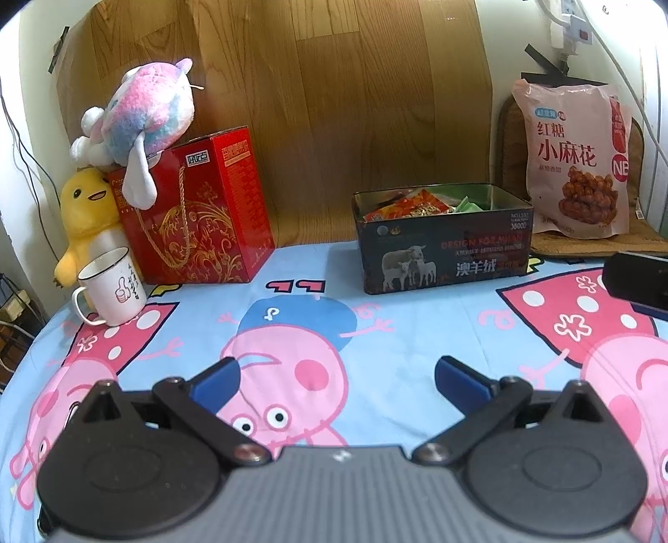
**Who's closer to the camera, the spot at pixel (380, 223) or the spot at pixel (550, 360)?**
The spot at pixel (550, 360).

**Identify the one closer to the camera: the spot at pixel (468, 400) or the spot at pixel (595, 285).**
The spot at pixel (468, 400).

**Which one's further back, the spot at pixel (92, 278) or the spot at pixel (509, 363)?**
The spot at pixel (92, 278).

**Roughly how far is the spot at pixel (595, 285) from the spot at pixel (92, 278) in the actual scene? A rough figure will do.**
25 inches.

**Report the depth value at the spot at pixel (132, 362). A rough figure will do.**
11 inches.

**Distance of the spot at pixel (509, 363) relative to the spot at pixel (468, 400)? A rough figure will do.**
6 inches.

